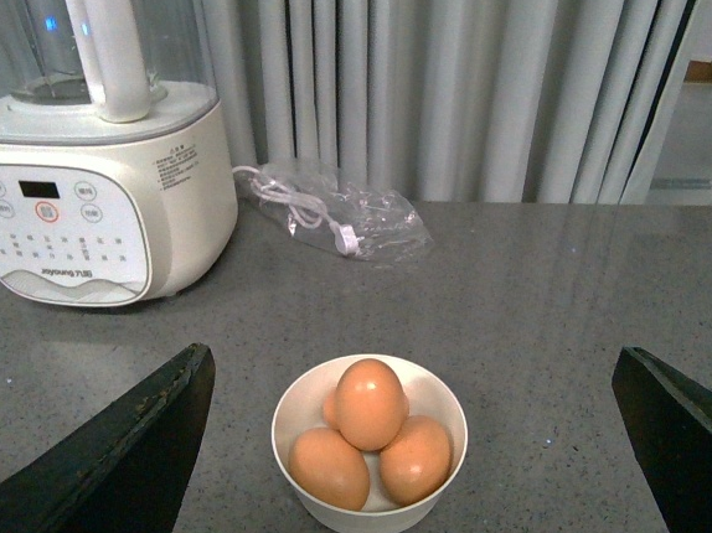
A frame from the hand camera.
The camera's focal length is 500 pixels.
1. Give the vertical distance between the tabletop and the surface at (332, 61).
Around 7.2 in
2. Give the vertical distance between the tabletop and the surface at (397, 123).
Around 4.0 in
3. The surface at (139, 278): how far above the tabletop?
Around 2.1 in
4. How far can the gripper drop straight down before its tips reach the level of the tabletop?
Around 8.8 in
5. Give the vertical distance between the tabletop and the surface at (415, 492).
Around 1.3 in
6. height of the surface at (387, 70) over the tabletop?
Around 6.8 in
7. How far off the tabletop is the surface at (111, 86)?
Around 8.1 in
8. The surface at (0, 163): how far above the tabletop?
Around 6.1 in
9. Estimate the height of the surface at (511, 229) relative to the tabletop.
Around 0.0 in
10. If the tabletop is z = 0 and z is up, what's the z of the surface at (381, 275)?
Around 0.0 in
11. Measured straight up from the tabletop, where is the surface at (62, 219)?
Around 4.3 in
